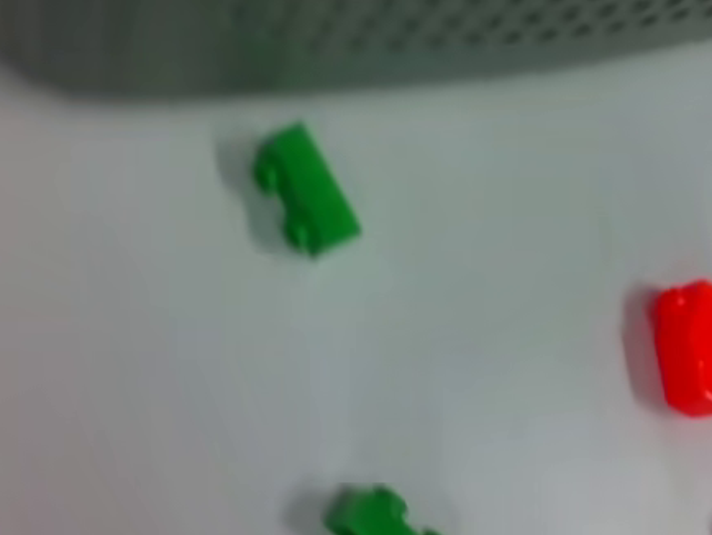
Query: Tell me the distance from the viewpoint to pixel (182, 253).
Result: It's about 0.238 m away.
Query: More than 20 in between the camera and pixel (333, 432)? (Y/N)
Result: N
